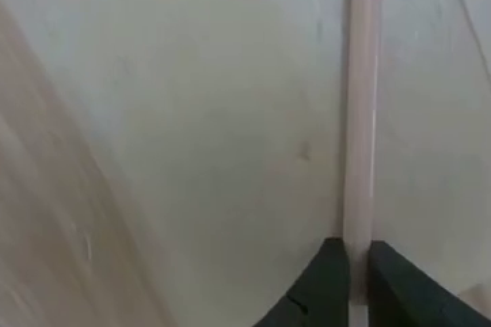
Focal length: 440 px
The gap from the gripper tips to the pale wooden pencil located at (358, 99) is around 1.6 inches.
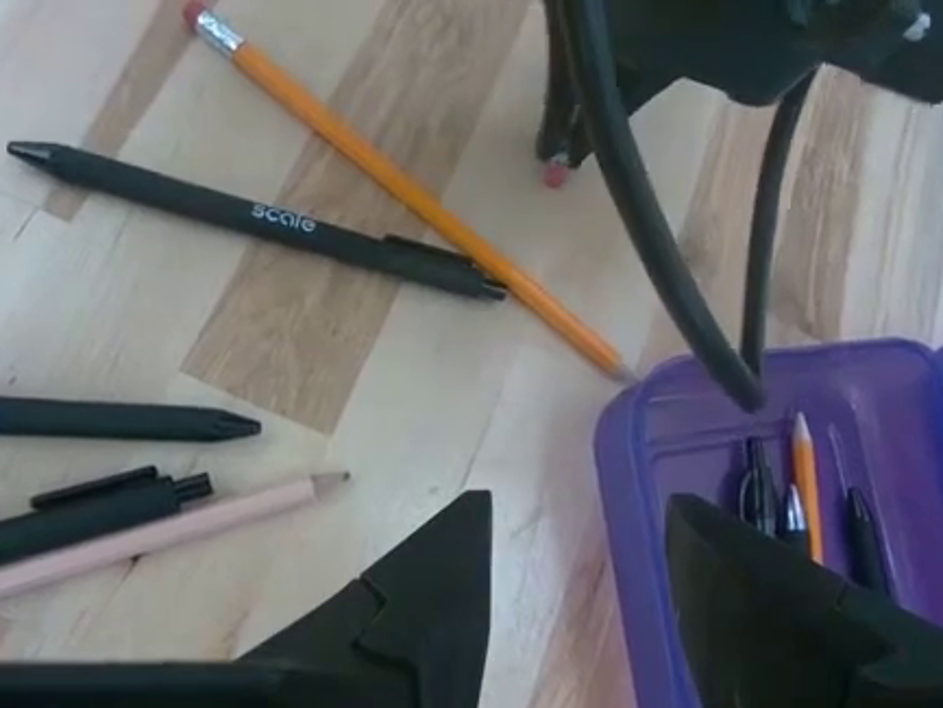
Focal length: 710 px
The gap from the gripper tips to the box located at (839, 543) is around 7.8 inches.
